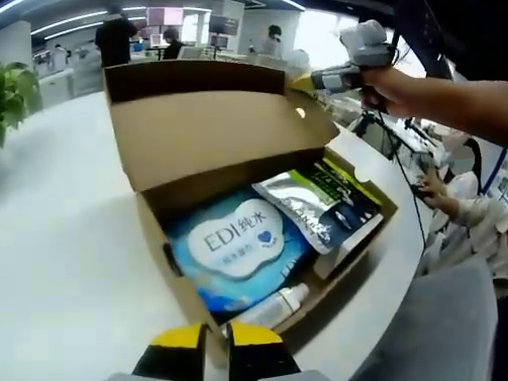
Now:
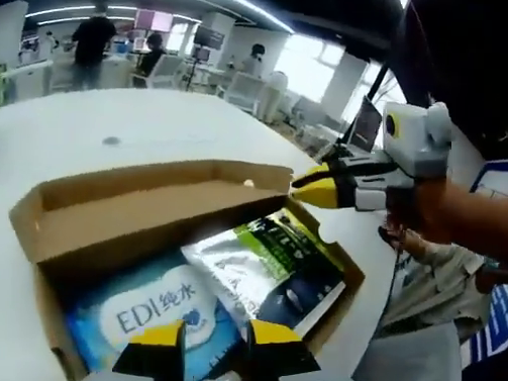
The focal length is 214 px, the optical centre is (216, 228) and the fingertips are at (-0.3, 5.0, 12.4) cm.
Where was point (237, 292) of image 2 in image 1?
[298, 213]
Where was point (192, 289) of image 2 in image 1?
[262, 215]
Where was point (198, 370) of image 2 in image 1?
[274, 281]
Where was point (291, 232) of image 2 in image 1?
[333, 176]
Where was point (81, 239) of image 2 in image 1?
[173, 173]
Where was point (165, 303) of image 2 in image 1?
[242, 226]
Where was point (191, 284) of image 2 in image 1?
[261, 211]
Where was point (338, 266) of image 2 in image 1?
[375, 200]
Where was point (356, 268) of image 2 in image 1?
[389, 200]
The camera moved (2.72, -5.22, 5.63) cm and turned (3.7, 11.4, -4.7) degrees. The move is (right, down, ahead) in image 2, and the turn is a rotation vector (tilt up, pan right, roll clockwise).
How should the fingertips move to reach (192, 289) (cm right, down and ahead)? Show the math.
Same point in image 1: (262, 215)
Lens distortion: small
Corrected for the turn = (262, 215) rotated by (-3.7, -11.4, 4.7) degrees = (219, 231)
Shift in y = 231 - 289 = -58 px
Pixels from centre = 231 - 228 = 3 px
Depth = (focal length * move down - pixels from centre * move ahead) / shift = (214 * (-5.22) - 3 * 5.63) / (-58) = (-1117.08 - 16.89) / (-58) = -1133.97 / (-58) = 19.6 cm
Right of the camera ≈ -2.3 cm
Down from the camera ≈ 5.8 cm
From the fingertips = (right, down, depth) - fingertips = (-2.3, 5.8, 19.6) - (-0.3, 5.0, 12.4) = (-2.0, 0.8, 7.2) cm
Between the fingers? no
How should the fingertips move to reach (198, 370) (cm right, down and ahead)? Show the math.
Same point in image 1: (274, 281)
Lens distortion: too large to triangulate
Depth by eye ≈ 15.3 cm
Right of the camera ≈ -1.6 cm
Down from the camera ≈ 12.1 cm
From the fingertips = (right, down, depth) - fingertips = (-1.6, 12.1, 15.3) - (-0.3, 5.0, 12.4) = (-1.3, 7.1, 2.9) cm
Between the fingers? no
